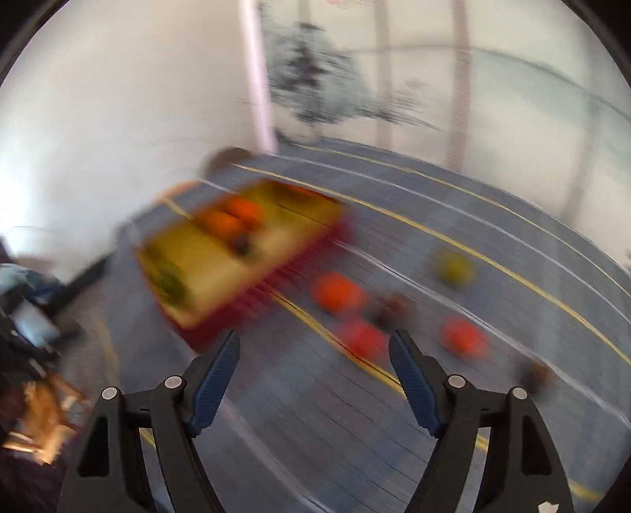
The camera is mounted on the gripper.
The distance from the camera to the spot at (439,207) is 15 in.
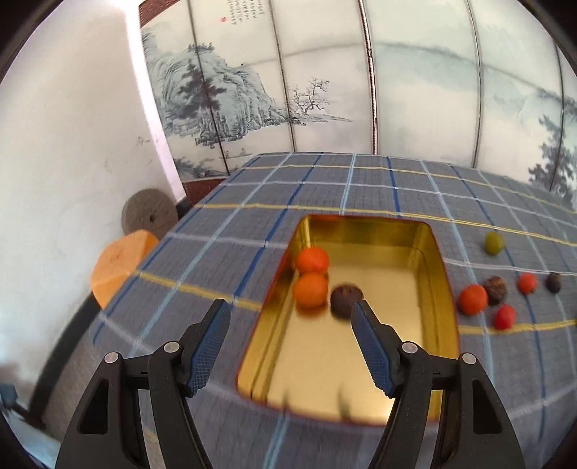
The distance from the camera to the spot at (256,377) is 7 in.
